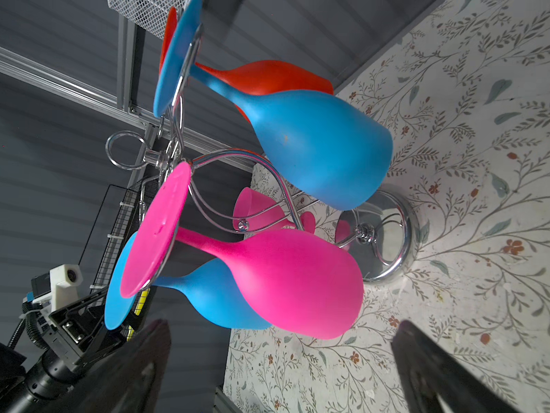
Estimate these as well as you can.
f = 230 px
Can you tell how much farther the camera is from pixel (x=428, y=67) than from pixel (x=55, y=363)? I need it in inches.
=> 2.3
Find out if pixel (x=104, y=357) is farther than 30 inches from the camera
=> No.
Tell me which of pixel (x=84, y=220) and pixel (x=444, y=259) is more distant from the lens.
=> pixel (x=84, y=220)
